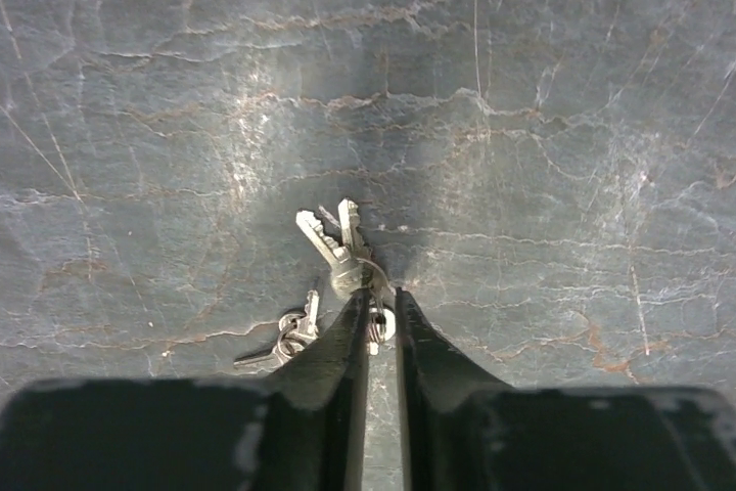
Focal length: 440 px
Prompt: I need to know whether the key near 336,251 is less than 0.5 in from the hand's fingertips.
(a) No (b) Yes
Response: a

